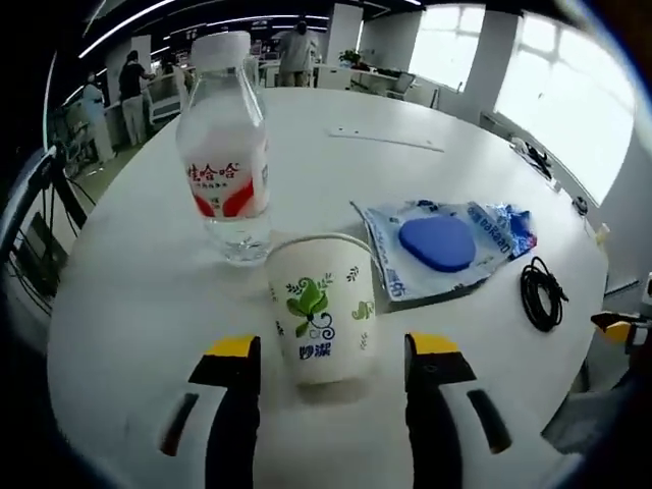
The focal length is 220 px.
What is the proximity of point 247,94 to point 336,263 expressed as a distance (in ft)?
0.35

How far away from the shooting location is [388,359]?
5.66 inches

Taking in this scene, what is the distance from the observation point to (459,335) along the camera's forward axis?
160 mm

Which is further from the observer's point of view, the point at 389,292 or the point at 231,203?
the point at 389,292

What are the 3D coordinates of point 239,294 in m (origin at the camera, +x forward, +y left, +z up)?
(0.162, 0.077, -0.043)

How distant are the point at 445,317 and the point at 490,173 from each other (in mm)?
480

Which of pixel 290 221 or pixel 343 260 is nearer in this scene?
pixel 343 260

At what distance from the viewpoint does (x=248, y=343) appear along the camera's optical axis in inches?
3.71

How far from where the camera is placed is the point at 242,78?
8.3 centimetres

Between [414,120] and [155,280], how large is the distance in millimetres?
772

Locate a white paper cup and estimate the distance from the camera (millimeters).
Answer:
[321, 310], 105 millimeters

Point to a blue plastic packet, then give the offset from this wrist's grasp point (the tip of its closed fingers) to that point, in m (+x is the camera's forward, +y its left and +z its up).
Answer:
(409, 282), offset (0.056, -0.070, 0.015)

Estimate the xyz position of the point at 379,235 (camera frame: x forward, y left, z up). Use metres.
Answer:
(0.201, -0.044, 0.007)

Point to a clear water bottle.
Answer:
(225, 153)

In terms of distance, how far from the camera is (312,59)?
190.3 cm

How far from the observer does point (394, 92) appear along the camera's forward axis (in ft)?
8.14

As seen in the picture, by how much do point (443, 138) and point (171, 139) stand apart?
735mm

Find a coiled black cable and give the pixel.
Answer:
(542,293)

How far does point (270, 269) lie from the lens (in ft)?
0.41

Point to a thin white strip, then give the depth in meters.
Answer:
[386,138], 0.422 meters

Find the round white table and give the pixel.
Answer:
(132, 294)

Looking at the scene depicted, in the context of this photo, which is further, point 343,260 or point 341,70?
point 341,70

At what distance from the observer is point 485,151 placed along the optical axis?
0.58 metres
